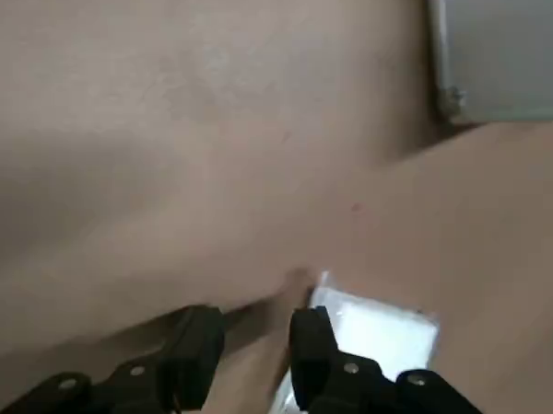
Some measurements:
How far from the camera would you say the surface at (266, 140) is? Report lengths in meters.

0.169 m.

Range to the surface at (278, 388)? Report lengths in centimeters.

It's 19.6 cm away.

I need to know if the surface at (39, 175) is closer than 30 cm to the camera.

Yes

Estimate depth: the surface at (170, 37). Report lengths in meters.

0.142 m or so.

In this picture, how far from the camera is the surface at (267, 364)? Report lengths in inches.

The surface at (267, 364) sits about 7.5 in away.

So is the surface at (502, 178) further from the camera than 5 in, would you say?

Yes

